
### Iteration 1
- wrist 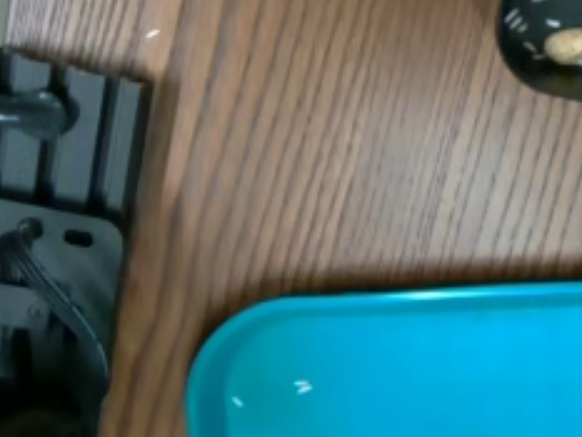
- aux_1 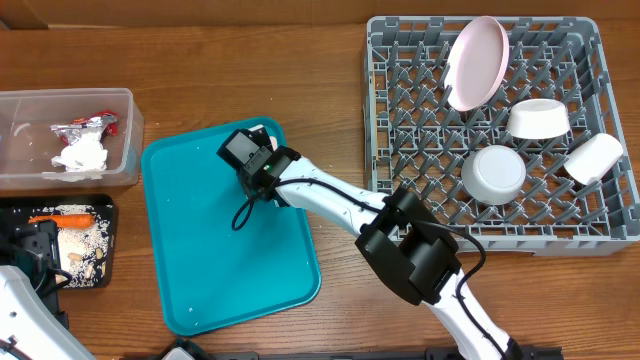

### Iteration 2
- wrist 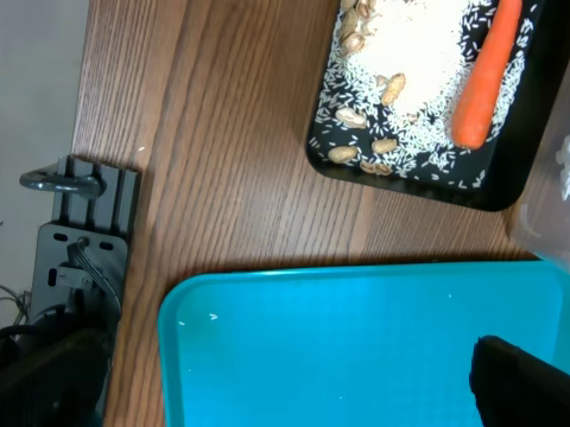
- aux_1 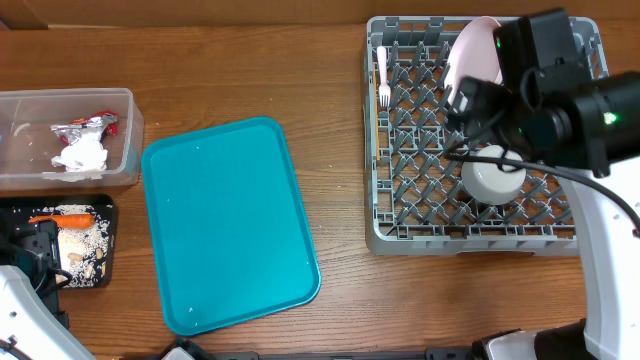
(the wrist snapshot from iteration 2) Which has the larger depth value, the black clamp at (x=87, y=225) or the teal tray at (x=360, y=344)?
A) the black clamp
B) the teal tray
B) the teal tray

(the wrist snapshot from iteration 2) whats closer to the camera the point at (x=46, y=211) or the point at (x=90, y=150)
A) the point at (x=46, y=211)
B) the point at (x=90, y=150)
B) the point at (x=90, y=150)

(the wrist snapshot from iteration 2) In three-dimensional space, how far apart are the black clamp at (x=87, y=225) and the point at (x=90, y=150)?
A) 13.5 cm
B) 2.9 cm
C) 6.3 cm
C) 6.3 cm

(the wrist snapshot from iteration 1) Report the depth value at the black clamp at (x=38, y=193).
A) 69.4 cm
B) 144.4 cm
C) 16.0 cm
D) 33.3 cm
D) 33.3 cm

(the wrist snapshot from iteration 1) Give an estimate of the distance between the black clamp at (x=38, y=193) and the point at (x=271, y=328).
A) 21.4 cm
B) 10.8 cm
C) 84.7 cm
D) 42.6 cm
B) 10.8 cm

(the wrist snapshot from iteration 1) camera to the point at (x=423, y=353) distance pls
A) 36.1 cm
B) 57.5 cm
A) 36.1 cm

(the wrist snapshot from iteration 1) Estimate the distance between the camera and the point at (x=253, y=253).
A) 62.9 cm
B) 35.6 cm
B) 35.6 cm

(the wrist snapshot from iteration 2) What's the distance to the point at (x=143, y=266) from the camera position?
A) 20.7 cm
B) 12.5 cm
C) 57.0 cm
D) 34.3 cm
D) 34.3 cm

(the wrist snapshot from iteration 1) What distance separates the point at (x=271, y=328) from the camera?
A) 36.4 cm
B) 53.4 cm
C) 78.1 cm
A) 36.4 cm

